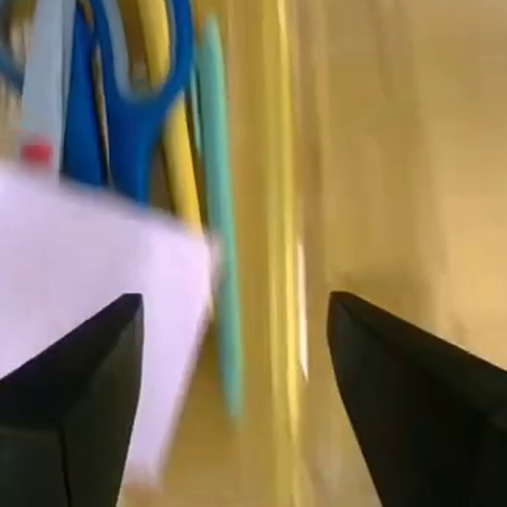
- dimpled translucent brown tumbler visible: false
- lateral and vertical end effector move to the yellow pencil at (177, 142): left 1.7cm, up 2.1cm
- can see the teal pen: true
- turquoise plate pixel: no turquoise plate in view
